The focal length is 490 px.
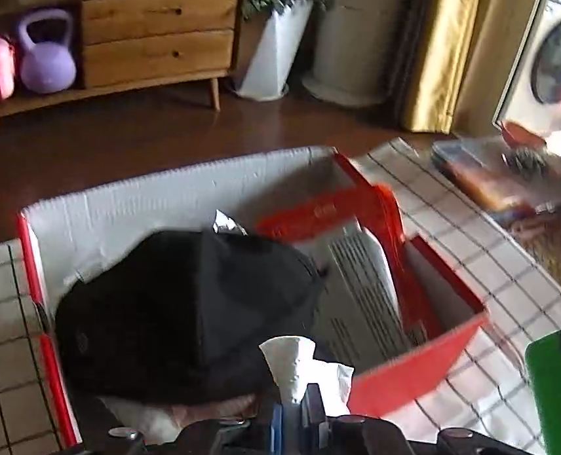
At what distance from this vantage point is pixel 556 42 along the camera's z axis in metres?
1.770

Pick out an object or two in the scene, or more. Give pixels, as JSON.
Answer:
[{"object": "white paper tissue", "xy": [297, 366]}]

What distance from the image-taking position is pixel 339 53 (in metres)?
1.791

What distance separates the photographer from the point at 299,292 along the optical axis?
29.3 centimetres

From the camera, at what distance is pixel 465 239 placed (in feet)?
1.696

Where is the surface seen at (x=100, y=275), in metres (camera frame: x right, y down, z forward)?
(-0.112, 0.028, 0.290)

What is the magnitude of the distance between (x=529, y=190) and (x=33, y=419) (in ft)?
1.939

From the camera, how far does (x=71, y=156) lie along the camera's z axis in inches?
55.86

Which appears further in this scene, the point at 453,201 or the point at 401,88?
the point at 401,88

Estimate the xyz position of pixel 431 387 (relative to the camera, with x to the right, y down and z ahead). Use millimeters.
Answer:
(121, 126, 363)

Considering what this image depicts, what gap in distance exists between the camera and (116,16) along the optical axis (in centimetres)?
130.5

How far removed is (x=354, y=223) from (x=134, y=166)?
118.3cm

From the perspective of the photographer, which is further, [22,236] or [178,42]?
[178,42]

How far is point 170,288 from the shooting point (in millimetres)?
260

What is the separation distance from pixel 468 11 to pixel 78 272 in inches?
63.67

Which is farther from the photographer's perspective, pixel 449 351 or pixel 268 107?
pixel 268 107

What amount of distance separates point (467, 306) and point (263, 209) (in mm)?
198

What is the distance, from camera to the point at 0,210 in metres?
1.211
